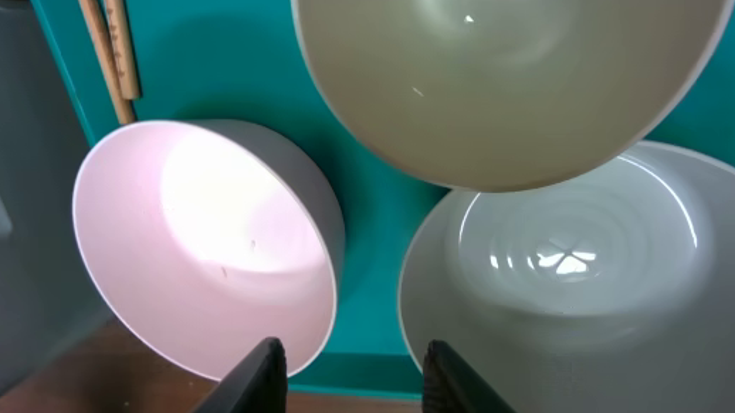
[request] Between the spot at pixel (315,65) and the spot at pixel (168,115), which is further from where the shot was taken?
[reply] That's the spot at pixel (168,115).
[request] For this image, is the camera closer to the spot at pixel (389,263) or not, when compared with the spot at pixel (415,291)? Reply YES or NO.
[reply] NO
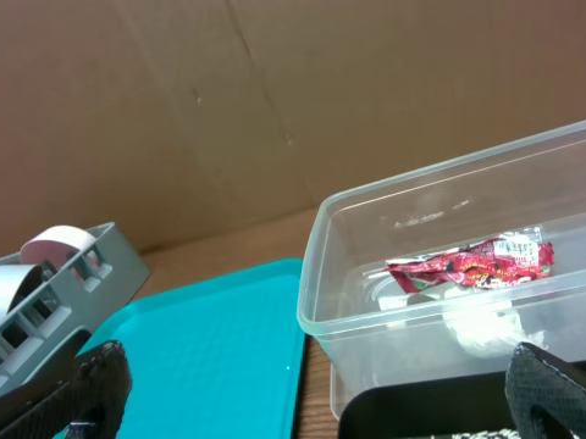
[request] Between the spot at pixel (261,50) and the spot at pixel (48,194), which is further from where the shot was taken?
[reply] That's the spot at pixel (48,194).
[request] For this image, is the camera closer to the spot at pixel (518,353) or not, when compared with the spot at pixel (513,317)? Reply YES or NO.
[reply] YES
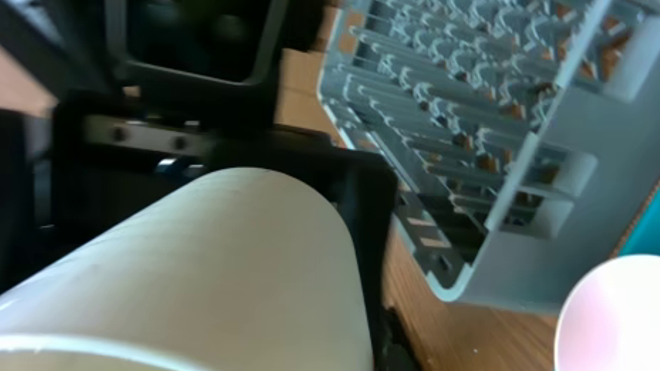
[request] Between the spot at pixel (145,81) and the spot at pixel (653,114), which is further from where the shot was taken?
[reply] That's the spot at pixel (653,114).
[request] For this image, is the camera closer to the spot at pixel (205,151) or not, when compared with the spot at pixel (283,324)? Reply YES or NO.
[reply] NO
